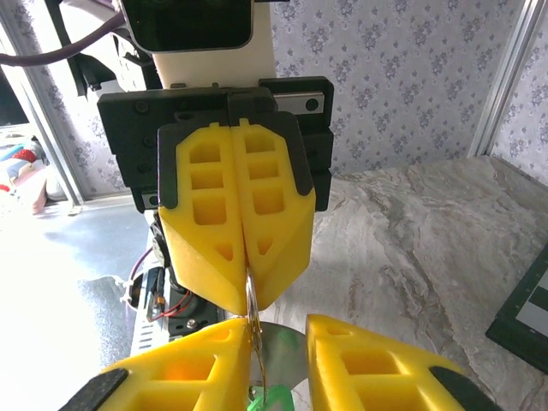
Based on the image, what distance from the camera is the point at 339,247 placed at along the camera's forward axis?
1.969ft

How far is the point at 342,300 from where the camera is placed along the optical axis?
1.668ft

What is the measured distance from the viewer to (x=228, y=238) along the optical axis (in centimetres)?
10.0

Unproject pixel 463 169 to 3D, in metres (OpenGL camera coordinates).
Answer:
(0.457, 0.089, -0.804)

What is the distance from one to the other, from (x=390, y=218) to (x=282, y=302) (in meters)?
0.292

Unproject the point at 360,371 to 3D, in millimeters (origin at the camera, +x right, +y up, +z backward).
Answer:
(19, -36, -73)

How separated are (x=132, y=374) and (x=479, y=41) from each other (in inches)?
36.32

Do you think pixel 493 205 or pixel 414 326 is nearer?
pixel 414 326

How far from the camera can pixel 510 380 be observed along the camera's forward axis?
1.325 feet

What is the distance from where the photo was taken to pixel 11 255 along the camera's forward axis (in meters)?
0.612

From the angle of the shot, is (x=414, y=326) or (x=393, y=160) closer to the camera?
(x=414, y=326)

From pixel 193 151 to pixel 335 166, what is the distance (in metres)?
0.764

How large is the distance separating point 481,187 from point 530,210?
0.335 feet

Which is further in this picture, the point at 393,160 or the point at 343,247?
the point at 393,160

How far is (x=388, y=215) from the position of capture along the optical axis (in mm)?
670

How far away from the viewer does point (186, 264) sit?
105 millimetres

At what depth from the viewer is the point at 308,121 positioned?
0.160 metres
